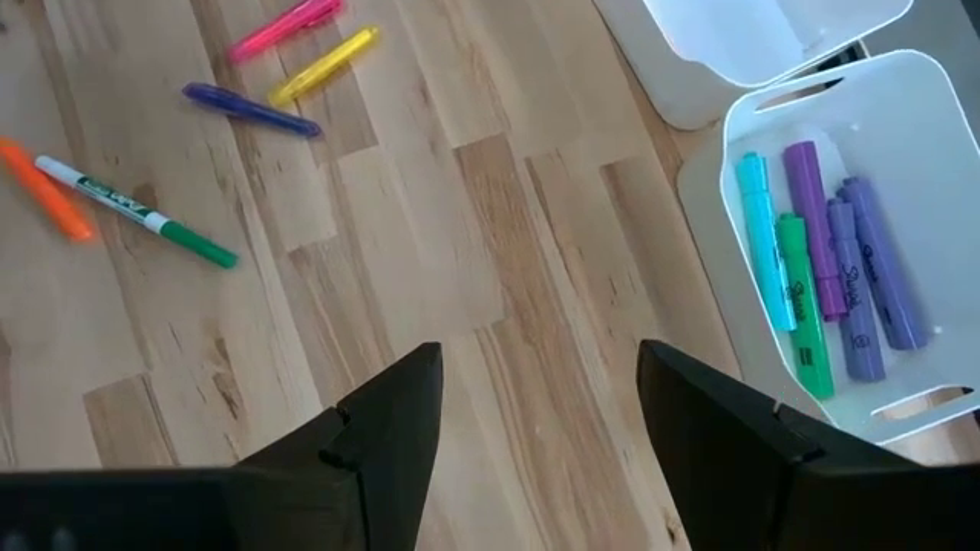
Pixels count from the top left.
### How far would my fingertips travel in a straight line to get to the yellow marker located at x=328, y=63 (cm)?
30 cm

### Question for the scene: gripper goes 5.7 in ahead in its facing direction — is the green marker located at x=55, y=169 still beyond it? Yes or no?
yes

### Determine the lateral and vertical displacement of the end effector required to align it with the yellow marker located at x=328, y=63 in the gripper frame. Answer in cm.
left by 12 cm, up by 7 cm

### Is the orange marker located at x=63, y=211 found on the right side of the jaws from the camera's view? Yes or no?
no

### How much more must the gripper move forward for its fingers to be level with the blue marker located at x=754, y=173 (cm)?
23 cm

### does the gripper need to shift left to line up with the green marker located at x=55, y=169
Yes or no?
yes

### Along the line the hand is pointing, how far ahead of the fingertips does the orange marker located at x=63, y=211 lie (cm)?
20 cm

